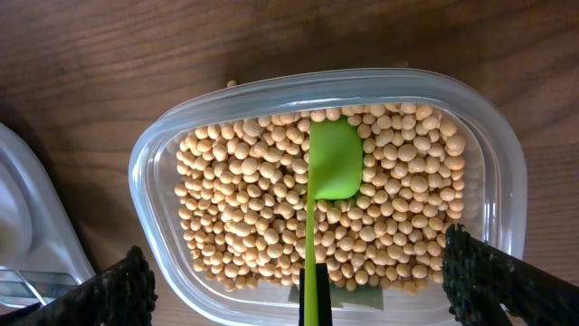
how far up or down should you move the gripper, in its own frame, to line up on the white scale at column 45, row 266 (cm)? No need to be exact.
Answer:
down 13 cm
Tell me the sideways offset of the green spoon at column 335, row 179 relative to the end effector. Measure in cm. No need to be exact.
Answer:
right 2 cm
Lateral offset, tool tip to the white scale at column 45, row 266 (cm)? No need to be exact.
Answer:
left 23 cm
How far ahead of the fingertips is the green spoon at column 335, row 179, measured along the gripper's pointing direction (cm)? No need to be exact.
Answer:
4 cm
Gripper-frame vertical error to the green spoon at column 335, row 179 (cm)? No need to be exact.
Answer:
up 1 cm
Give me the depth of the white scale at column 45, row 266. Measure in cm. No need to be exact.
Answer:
27 cm
